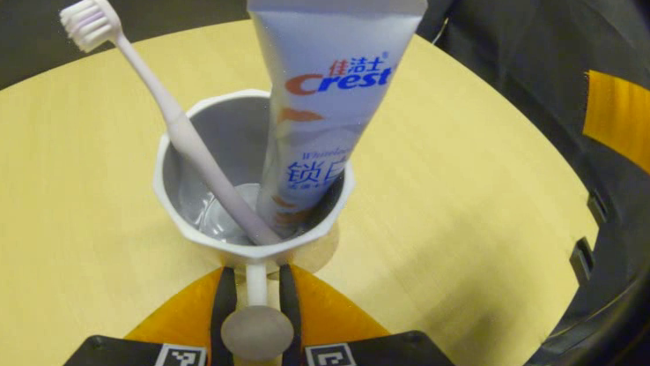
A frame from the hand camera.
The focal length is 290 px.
the point at 409,280 depth from viewpoint (centimeters) = 23
the point at 306,14 depth from viewpoint (centimeters) = 5
the point at 421,192 depth from viewpoint (centimeters) = 28
the point at 331,182 depth from viewpoint (centimeters) = 12
the point at 190,74 depth from viewpoint (centimeters) = 31
the point at 133,229 depth from viewpoint (centimeters) = 19
the point at 279,351 depth value (centimeters) = 7
distance between the point at 133,229 and the point at 331,182 (centimeters) = 18
